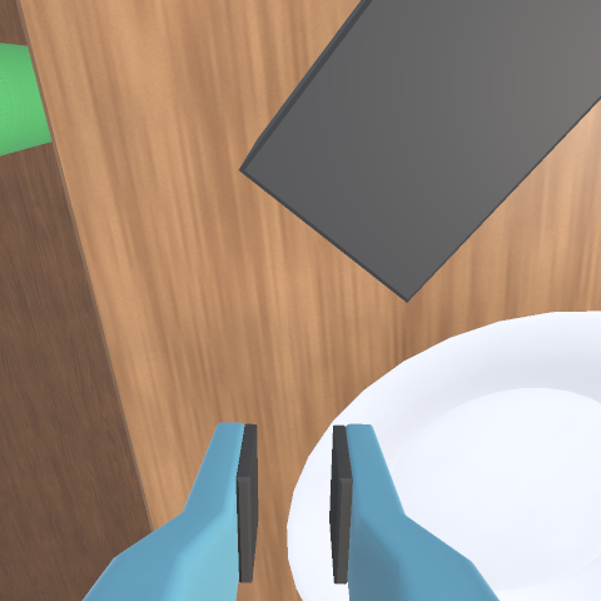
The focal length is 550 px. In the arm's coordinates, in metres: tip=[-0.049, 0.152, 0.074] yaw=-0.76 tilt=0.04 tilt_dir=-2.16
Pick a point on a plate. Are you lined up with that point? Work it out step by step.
Plate: pixel (535, 458)
Spot straight below the gripper: (294, 305)
Error right in the picture ~ 0.089 m
Error up in the picture ~ -0.057 m
Picture right, in the arm's axes = (cos(yaw), sin(yaw)) = (cos(-0.76), sin(-0.76)) = (0.725, -0.689)
Picture up, in the arm's axes = (-sin(yaw), cos(yaw)) = (0.689, 0.725)
Move = error right * picture right + error up * picture up = 0.089 * (0.725, -0.689) + (-0.057) * (0.689, 0.725) = (0.025, -0.103) m
New position = tip + move = (-0.049, 0.152) + (0.025, -0.103) = (-0.024, 0.049) m
Distance to move = sqrt(0.025**2 + (-0.103)**2) = 0.106 m
Lined up (within 0.02 m)? 0.106 >= 0.02, so no
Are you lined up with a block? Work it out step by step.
Block: pixel (440, 118)
Spot straight below the gripper: (294, 305)
Error right in the picture ~ 0.027 m
Error up in the picture ~ 0.063 m
Picture right, in the arm's axes = (cos(yaw), sin(yaw)) = (cos(-0.76), sin(-0.76)) = (0.725, -0.689)
Picture up, in the arm's axes = (-sin(yaw), cos(yaw)) = (0.689, 0.725)
Move = error right * picture right + error up * picture up = 0.027 * (0.725, -0.689) + 0.063 * (0.689, 0.725) = (0.063, 0.027) m
New position = tip + move = (-0.049, 0.152) + (0.063, 0.027) = (0.014, 0.179) m
Distance to move = sqrt(0.063**2 + 0.027**2) = 0.069 m
Lined up (within 0.02 m)? 0.069 >= 0.02, so no
